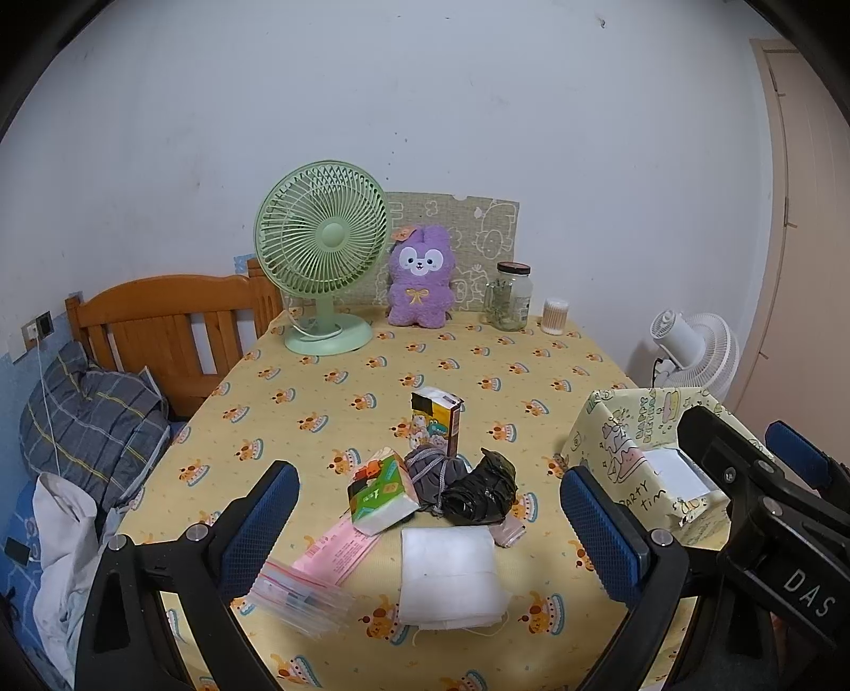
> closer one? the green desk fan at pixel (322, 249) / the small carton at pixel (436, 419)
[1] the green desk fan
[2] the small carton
[2]
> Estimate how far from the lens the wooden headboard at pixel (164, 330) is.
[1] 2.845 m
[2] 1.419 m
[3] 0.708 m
[3]
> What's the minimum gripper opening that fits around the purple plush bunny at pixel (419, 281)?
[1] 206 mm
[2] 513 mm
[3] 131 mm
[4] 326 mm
[3]
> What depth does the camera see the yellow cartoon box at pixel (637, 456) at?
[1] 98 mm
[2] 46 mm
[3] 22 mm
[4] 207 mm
[4]
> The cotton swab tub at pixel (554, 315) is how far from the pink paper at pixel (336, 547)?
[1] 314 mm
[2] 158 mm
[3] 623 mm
[3]
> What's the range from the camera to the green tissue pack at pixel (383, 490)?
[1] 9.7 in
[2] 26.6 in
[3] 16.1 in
[1]
